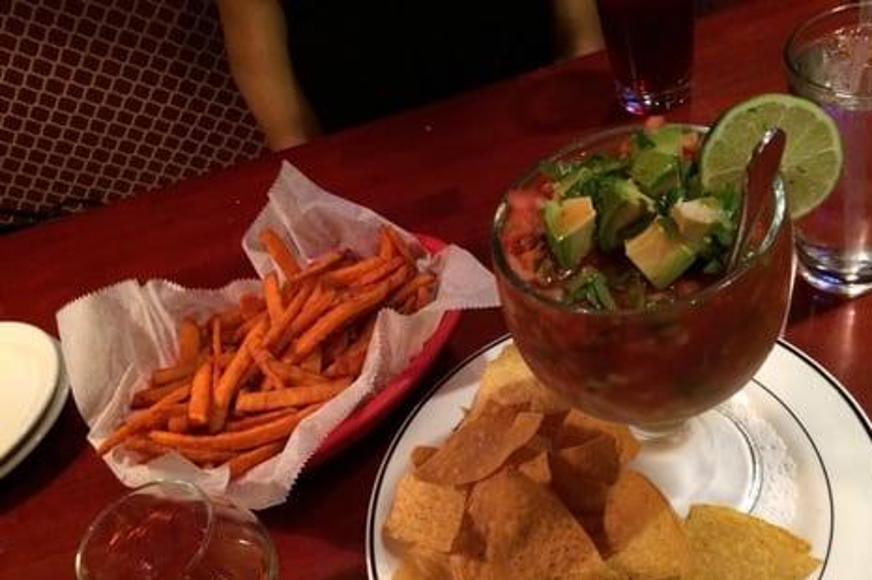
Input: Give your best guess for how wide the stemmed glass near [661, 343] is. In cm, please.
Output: 12.5 centimeters
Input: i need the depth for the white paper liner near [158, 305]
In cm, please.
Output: 85.7 centimeters
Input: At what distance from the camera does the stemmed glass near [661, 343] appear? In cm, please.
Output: 60.5 centimeters
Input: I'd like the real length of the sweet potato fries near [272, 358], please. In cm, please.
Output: 20.1 centimeters
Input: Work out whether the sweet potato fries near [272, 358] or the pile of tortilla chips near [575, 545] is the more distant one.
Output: the sweet potato fries
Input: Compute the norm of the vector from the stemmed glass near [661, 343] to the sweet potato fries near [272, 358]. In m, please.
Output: 0.275 meters
